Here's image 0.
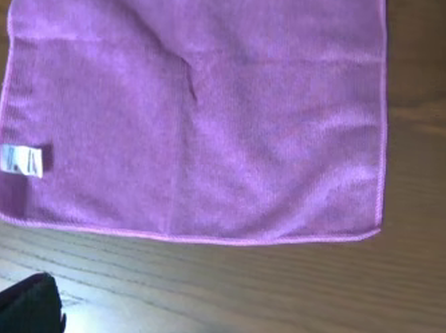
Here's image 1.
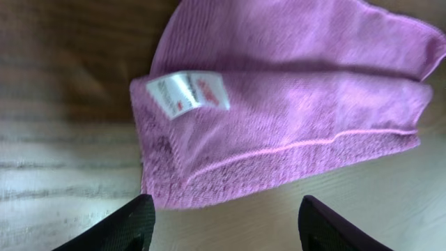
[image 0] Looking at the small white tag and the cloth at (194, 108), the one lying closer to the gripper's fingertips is the cloth.
